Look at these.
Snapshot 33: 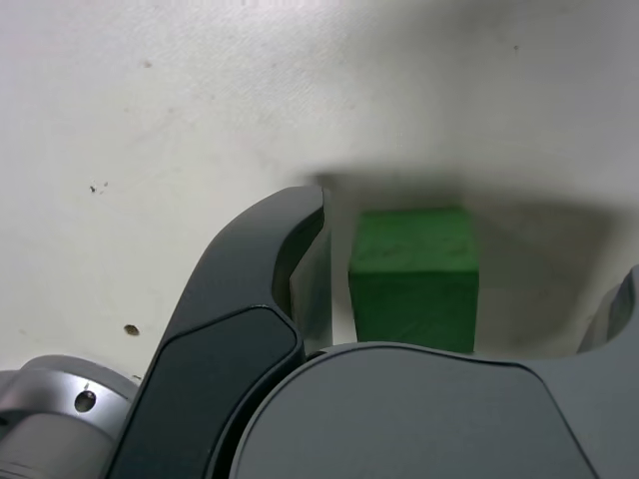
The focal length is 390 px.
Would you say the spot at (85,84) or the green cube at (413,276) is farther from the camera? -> The spot at (85,84)
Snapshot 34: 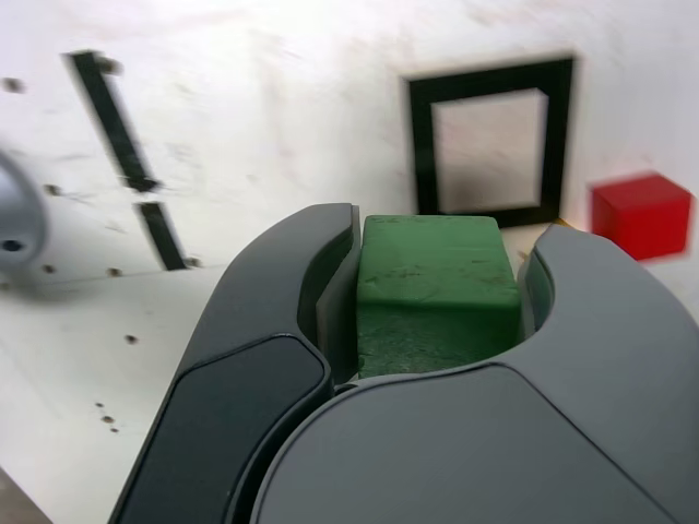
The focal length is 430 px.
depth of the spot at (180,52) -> 24.1 centimeters
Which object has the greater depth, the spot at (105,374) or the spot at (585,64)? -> The spot at (105,374)
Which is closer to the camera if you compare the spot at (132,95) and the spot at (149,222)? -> The spot at (132,95)
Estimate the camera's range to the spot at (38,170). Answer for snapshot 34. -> 28.2 centimeters
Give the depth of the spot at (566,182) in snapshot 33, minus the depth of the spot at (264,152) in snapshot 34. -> -13.7 centimeters
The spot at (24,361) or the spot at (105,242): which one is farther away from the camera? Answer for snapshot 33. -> The spot at (24,361)
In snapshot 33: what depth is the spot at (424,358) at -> 6.1 centimeters
